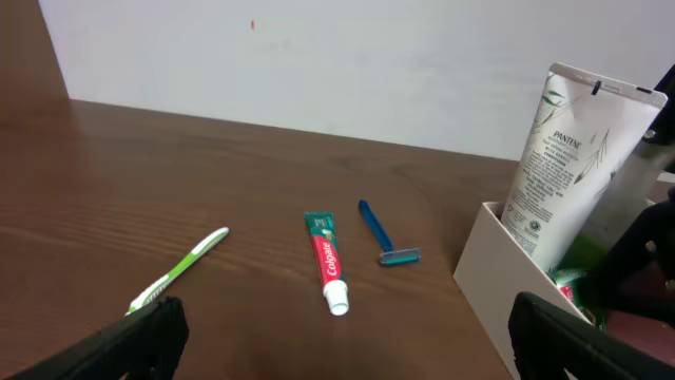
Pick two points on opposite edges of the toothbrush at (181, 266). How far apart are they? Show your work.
Physical span ≈ 11.8 cm
Endpoints: (125, 315), (226, 228)
Apparent span = √((226 − 125)² + (315 − 228)²) = 133 px
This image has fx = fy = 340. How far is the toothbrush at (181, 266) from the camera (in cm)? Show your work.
Distance from the camera = focal length × physical span / apparent span = 340 × 11.8 / 133 = 30.2 cm
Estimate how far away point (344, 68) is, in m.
0.56
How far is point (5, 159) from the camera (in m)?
0.45
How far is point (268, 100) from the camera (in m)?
0.60
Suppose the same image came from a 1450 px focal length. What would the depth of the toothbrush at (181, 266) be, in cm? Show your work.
Distance from the camera = focal length × physical span / apparent span = 1450 × 11.8 / 133 = 128.6 cm
